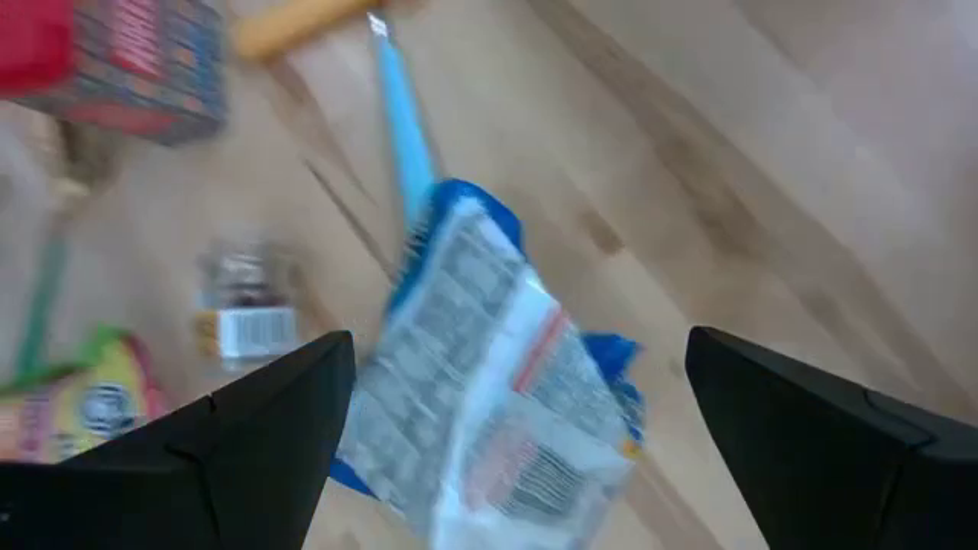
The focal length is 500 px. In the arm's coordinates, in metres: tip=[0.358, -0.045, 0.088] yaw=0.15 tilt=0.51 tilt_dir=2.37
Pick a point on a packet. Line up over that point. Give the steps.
Packet: pixel (489, 405)
Where the gripper would land: (559, 344)
Error right in the picture ≈ -0.021 m
Error up in the picture ≈ -0.018 m
Picture right, in the arm's axes = (cos(yaw), sin(yaw)) = (cos(0.15), sin(0.15)) = (0.989, 0.149)
Picture up, in the arm's axes = (-sin(yaw), cos(yaw)) = (-0.149, 0.989)
Move = error right × picture right + error up × picture up = -0.021 × (0.989, 0.149) + (-0.018) × (-0.149, 0.989) = (-0.018, -0.021) m
Target = tip + move = (0.358, -0.045) + (-0.018, -0.021) = (0.340, -0.066) m
Length of the move = √((-0.018)² + (-0.021)²) = 0.028 m
Lined up to begin with (within 0.02 m)? 0.028 ≥ 0.02, so no
